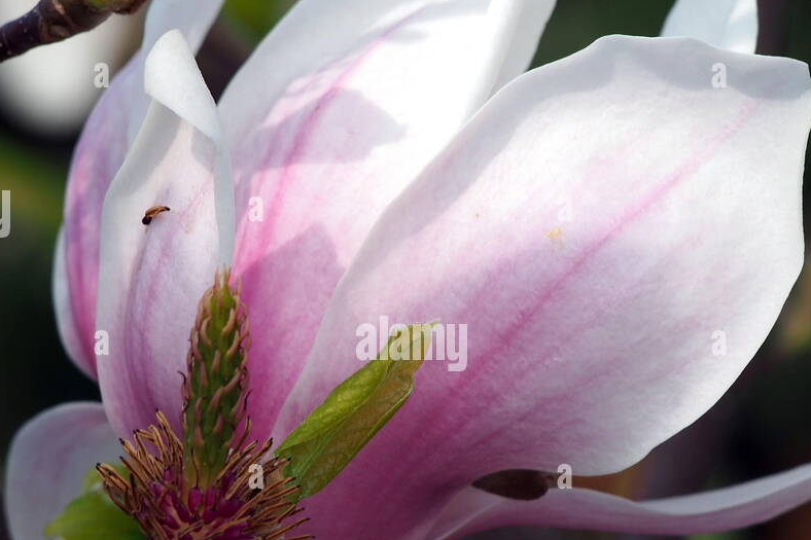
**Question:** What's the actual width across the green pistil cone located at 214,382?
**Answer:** Looks like 0.3 inches.

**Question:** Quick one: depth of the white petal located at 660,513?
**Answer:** 11.2 inches or so.

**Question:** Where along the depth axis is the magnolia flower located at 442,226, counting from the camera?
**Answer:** Looks like 10.2 inches.

